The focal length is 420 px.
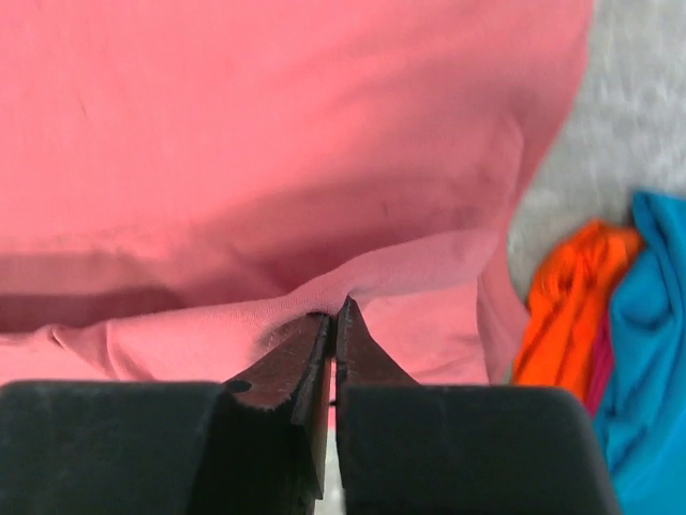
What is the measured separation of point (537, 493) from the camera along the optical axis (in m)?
0.029

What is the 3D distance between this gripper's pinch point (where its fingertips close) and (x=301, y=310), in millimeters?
13

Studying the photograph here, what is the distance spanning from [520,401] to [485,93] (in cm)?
21.3

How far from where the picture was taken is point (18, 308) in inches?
8.85

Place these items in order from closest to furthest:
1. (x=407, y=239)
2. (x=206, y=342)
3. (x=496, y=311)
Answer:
(x=206, y=342) → (x=407, y=239) → (x=496, y=311)

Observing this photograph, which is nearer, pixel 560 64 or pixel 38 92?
pixel 38 92

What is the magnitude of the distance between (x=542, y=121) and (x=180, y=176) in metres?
0.198

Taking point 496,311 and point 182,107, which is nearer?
point 182,107

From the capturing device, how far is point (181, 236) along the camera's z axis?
22.3cm

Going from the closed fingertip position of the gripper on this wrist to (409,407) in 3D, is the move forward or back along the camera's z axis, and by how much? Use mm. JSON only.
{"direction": "back", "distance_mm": 117}

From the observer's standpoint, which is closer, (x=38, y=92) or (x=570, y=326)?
(x=38, y=92)

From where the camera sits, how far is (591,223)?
0.269 meters

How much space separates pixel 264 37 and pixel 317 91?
3.5cm

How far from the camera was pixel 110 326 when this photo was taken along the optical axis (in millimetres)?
212

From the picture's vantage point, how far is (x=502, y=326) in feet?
0.885

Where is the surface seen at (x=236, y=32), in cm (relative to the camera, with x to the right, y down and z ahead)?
(-5.4, -10.5, 19.6)

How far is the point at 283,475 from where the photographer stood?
0.194 ft

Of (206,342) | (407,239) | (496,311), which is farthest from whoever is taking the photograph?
(496,311)

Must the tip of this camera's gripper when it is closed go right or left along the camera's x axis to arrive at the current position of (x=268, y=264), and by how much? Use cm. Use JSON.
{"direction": "left", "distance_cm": 4.0}

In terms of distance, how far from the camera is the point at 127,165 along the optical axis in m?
0.210

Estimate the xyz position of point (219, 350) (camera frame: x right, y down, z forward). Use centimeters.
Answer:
(-5.8, 4.1, 18.4)

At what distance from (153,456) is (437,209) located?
21.6 centimetres

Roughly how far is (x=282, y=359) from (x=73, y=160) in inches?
7.16

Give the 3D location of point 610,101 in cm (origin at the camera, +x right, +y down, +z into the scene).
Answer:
(15.3, -9.1, 24.7)

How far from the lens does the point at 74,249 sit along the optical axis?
0.219 m

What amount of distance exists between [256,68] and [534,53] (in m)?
0.140

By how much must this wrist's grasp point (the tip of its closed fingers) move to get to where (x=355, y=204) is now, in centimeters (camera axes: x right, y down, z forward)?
(0.7, -4.6, 7.8)
